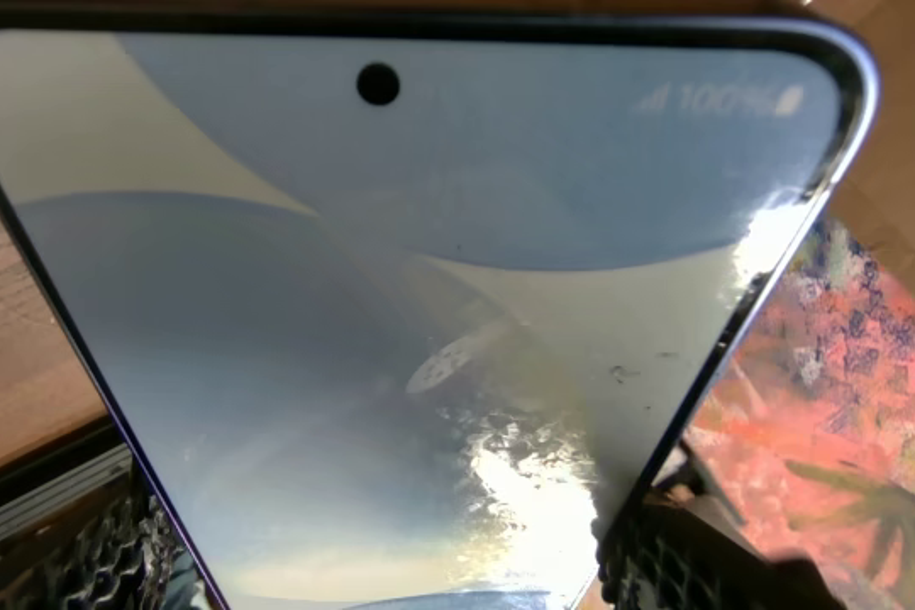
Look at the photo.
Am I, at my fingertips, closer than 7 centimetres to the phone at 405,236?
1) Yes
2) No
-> 1)
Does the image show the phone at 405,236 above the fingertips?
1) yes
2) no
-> 1)
